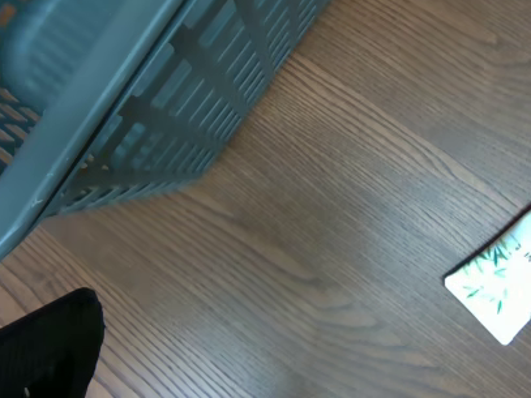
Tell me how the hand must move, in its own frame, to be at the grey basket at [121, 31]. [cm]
left 6.2, up 5.1, forward 6.9
